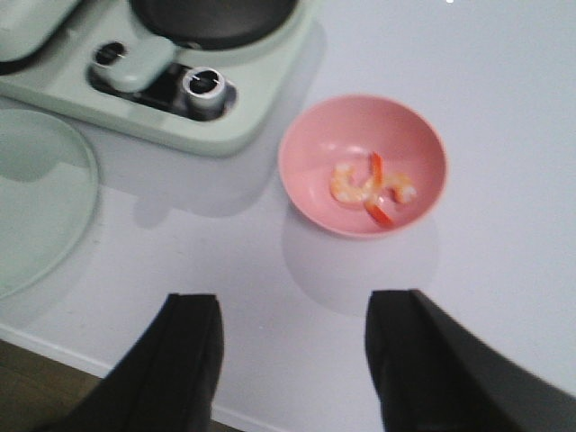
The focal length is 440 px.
Operator: Does the camera see the point at 179,400 from a shorter distance than the point at 123,114?
Robot: yes
Operator: Guess how far the point at 435,419 is from the lens. No need to be exact.
Robot: approx. 8 centimeters
Operator: what is distance of the point at 173,371 to the camera
No need to be exact.
Robot: approx. 9 centimeters
